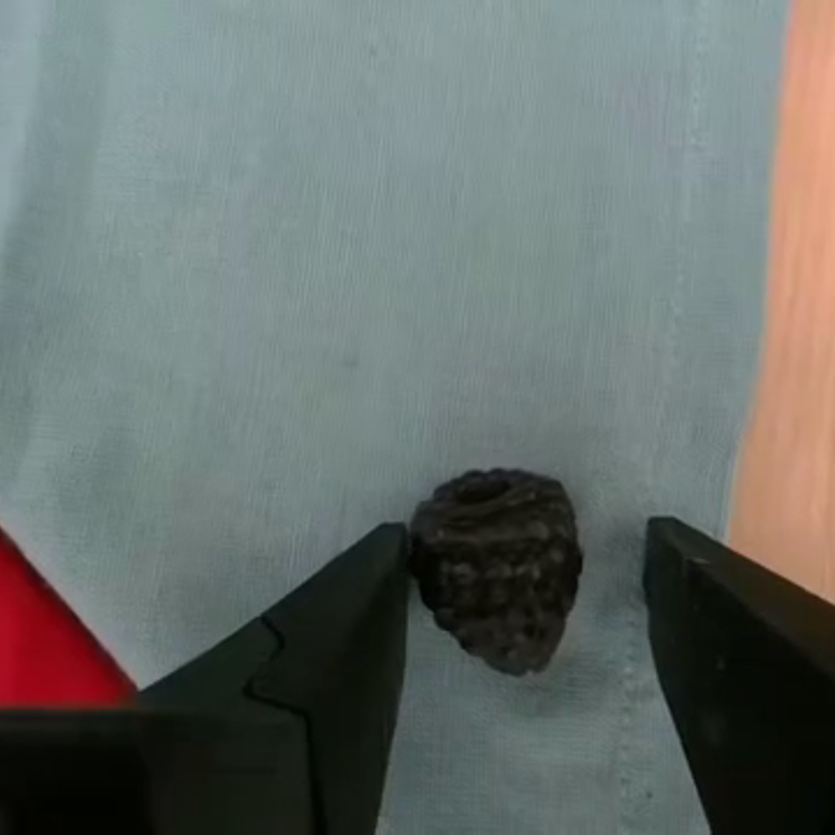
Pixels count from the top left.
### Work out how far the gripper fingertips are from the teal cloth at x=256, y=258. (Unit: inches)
~2.2 in

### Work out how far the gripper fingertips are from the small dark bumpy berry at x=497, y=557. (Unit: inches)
~0.7 in

